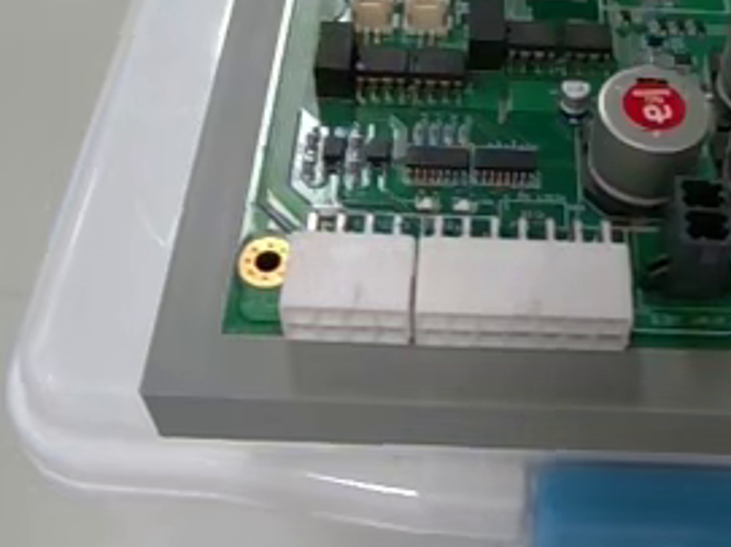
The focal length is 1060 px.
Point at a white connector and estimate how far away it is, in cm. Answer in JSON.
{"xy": [519, 295], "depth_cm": 15.2}
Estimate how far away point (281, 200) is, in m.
0.172
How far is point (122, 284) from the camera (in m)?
0.208
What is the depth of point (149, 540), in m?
0.277
